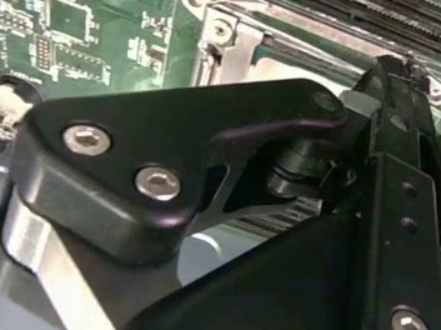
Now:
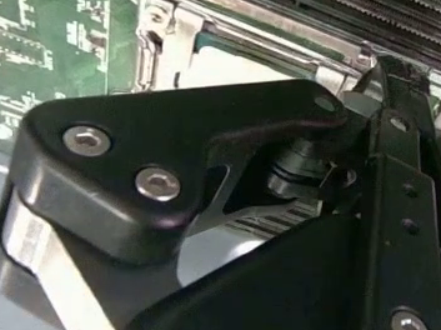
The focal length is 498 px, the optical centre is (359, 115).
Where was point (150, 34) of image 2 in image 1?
[210, 48]
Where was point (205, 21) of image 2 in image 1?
[264, 35]
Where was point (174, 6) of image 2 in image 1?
[237, 21]
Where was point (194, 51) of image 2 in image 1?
[251, 63]
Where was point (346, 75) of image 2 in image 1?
hidden
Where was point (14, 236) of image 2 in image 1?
on the gripper
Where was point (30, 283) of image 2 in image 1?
on the gripper
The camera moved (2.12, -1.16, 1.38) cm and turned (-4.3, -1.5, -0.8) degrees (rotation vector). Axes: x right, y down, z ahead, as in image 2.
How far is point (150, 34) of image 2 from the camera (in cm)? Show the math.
Same point in image 1: (210, 48)
Lens distortion: small
With the camera's turn undone = (210, 48) rotated by (4.3, 1.5, 0.8) degrees = (223, 8)
Parallax in x = 223 - 150 = 73 px
Pixels from centre = 223 - 359 = -136 px
Depth = (focal length × move right - pixels from centre × move ahead) / parallax = (498 × 2.12 - (-136) × 1.38) / 73 = (1055.76 - (-187.68)) / 73 = 1243.44 / 73 = 17.0 cm
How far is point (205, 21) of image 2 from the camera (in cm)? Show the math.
Same point in image 1: (264, 35)
Lens distortion: small
With the camera's turn undone = (264, 35) rotated by (4.3, 1.5, 0.8) degrees = (278, -5)
Parallax in x = 278 - 205 = 73 px
Pixels from centre = 278 - 359 = -81 px
Depth = (focal length × move right - pixels from centre × move ahead) / parallax = (498 × 2.12 - (-81) × 1.38) / 73 = (1055.76 - (-111.78)) / 73 = 1167.54 / 73 = 16.0 cm
